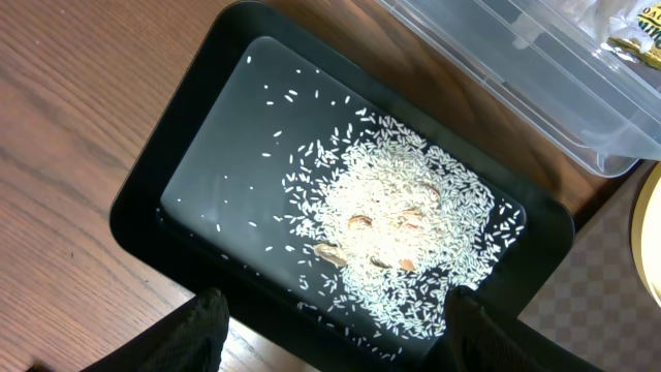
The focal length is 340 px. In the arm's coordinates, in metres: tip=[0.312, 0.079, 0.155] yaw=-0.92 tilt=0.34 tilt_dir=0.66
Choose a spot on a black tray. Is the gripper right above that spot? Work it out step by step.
Black tray: pixel (161, 231)
Spot straight below the gripper: (333, 205)
Offset right in the image ≈ -0.133 m
Offset up in the image ≈ -0.022 m
Image right, in the arm's axes = (cos(yaw), sin(yaw)) = (cos(-0.92), sin(-0.92)) = (0.606, -0.796)
Image up, in the arm's axes = (-sin(yaw), cos(yaw)) = (0.796, 0.606)
Move = offset right × image right + offset up × image up = -0.133 × (0.606, -0.796) + (-0.022) × (0.796, 0.606) = (-0.098, 0.093) m
Target = tip + move = (0.312, 0.079) + (-0.098, 0.093) = (0.214, 0.172) m
Distance to move = √((-0.098)² + 0.093²) = 0.135 m
Lined up (within 0.02 m)? 0.135 ≥ 0.02, so no
